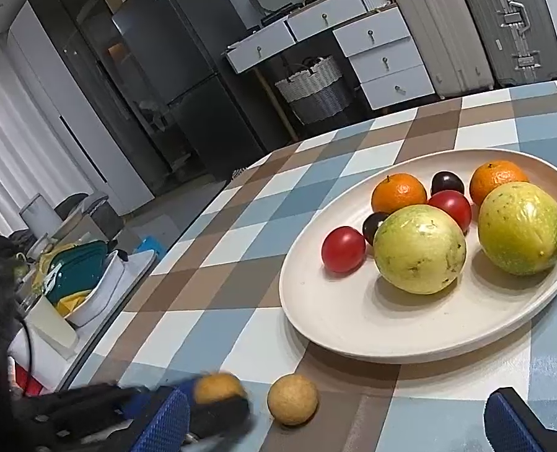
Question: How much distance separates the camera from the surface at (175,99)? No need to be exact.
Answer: About 309cm.

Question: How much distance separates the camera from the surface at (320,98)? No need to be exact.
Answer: About 246cm.

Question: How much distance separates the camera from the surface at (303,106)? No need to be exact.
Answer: About 258cm.

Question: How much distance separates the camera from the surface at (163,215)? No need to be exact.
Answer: About 350cm.

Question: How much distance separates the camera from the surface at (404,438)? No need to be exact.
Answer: About 16cm.

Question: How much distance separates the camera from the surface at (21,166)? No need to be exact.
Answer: About 346cm.

